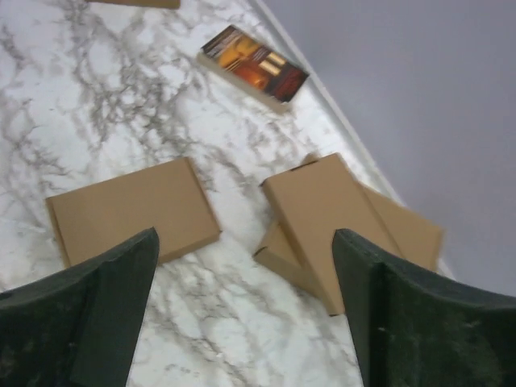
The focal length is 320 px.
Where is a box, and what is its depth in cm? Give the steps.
Position in the image: (162, 197)
Opposite edges: (59, 244), (207, 199)
Size in the image = sqrt((207 - 59)**2 + (244 - 199)**2) = 155 px
Physical size ~ 20.0 cm
Distance = focal length * physical size / size in the image = 320 * 20.0 / 155 = 41.3 cm
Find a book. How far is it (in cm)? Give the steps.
Position in the image: (259, 70)
Opposite edges: (211, 40), (295, 94)
Size in the image = sqrt((295 - 211)**2 + (94 - 40)**2) = 100 px
Physical size ~ 19.7 cm
Distance = focal length * physical size / size in the image = 320 * 19.7 / 100 = 63.0 cm
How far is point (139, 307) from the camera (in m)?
0.123
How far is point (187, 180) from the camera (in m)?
0.477
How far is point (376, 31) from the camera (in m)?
0.526
